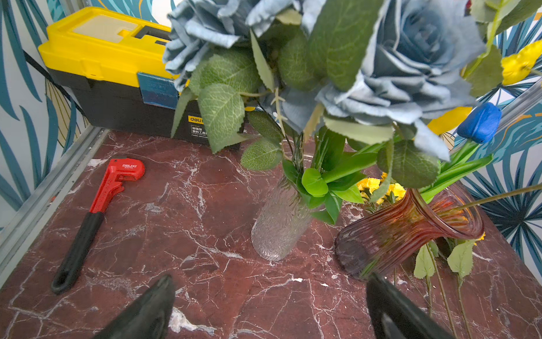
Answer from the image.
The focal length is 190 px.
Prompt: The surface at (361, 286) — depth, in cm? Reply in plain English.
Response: Seen from the camera, the surface at (361, 286) lies at a depth of 38.1 cm.

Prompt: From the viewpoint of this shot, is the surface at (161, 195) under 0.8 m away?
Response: Yes

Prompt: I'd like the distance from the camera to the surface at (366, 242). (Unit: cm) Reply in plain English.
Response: The surface at (366, 242) appears at a camera distance of 34.6 cm.

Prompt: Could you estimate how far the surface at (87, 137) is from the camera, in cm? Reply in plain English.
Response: The estimated depth of the surface at (87, 137) from the camera is 43.6 cm.

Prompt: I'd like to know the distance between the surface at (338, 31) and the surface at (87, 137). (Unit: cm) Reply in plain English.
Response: Taking depth into account, the surface at (338, 31) and the surface at (87, 137) are 56.9 cm apart.

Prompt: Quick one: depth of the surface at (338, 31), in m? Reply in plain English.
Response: The camera sees the surface at (338, 31) at a depth of 0.071 m.

